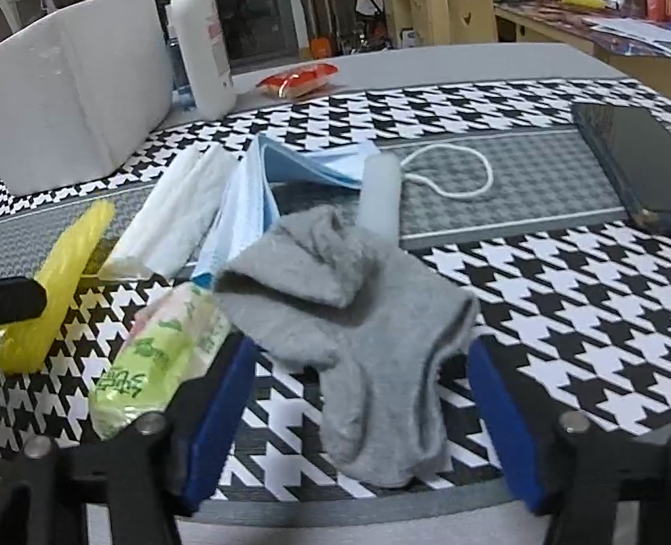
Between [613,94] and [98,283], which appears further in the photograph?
[613,94]

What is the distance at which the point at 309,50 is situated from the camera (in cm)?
341.6

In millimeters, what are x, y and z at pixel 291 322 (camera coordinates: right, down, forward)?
(-16, 18, 153)

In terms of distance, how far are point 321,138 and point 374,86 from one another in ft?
0.40

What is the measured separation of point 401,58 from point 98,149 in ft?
1.17

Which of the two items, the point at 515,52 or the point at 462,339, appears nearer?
the point at 462,339

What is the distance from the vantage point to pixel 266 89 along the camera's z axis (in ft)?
1.39

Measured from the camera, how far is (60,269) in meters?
0.19

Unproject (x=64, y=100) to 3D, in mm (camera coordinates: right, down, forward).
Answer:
(-234, -138, 276)

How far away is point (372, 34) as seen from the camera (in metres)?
2.70

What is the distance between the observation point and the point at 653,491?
0.06 metres

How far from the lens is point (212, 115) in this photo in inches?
14.91

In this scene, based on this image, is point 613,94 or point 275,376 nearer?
point 275,376

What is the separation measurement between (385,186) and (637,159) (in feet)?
0.54

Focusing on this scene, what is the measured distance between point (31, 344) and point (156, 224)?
0.10 m

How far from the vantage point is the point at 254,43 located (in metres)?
3.52

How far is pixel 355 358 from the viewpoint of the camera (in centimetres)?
13.9
